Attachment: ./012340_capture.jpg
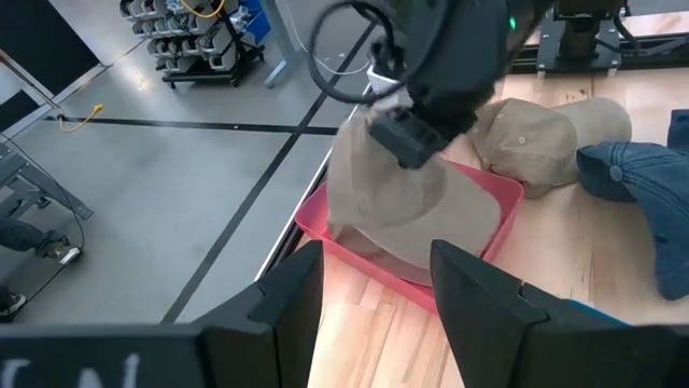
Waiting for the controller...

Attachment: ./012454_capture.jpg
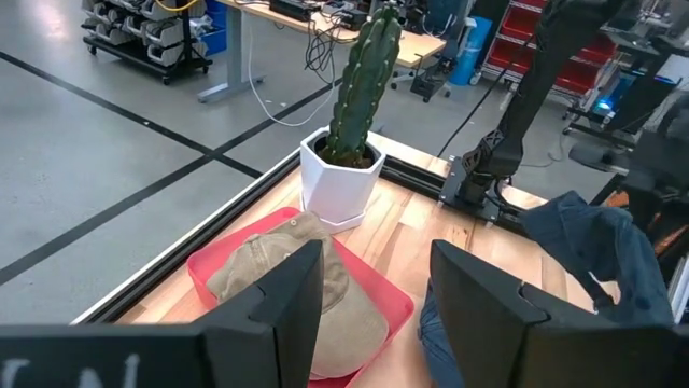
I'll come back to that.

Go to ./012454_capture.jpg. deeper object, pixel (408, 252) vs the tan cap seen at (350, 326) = pixel (408, 252)
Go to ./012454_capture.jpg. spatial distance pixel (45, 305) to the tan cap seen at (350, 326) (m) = 1.54
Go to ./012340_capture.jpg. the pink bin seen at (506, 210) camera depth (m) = 0.46
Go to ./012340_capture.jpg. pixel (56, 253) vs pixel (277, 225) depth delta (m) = 0.39
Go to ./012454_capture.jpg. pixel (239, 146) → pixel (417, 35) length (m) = 1.50
